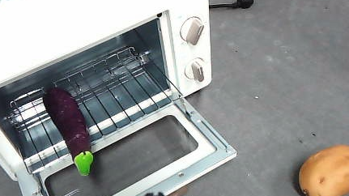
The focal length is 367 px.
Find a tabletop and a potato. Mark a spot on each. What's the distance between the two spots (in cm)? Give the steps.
Tabletop: pixel (294, 74), depth ~ 65.7 cm
Potato: pixel (334, 174), depth ~ 46.0 cm
Offset in the image plane ~ 15.8 cm
Depth offset = 65.7 - 46.0 = 19.7 cm
Distance = sqrt(offset in the image plane**2 + depth offset**2) = sqrt(15.8**2 + 19.7**2) = 25.3 cm
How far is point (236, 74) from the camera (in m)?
0.680
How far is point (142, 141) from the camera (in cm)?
61.3
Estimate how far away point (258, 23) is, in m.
0.766
